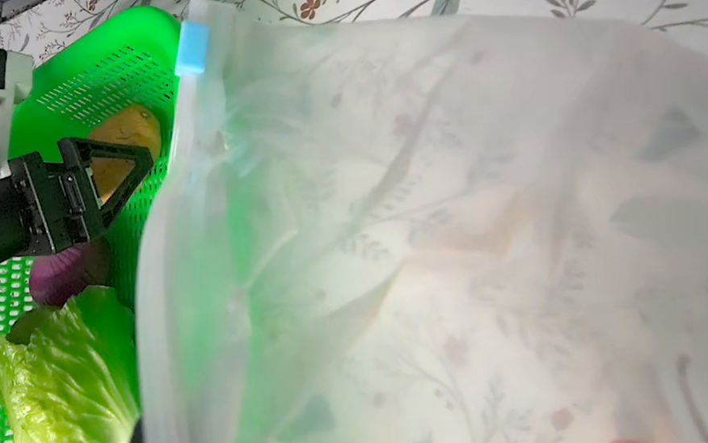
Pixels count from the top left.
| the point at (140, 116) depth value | 39 cm |
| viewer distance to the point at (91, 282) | 39 cm |
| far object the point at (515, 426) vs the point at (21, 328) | the point at (21, 328) |
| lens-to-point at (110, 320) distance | 36 cm |
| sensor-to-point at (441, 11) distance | 33 cm |
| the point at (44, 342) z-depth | 33 cm |
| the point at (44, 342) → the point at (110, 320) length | 5 cm |
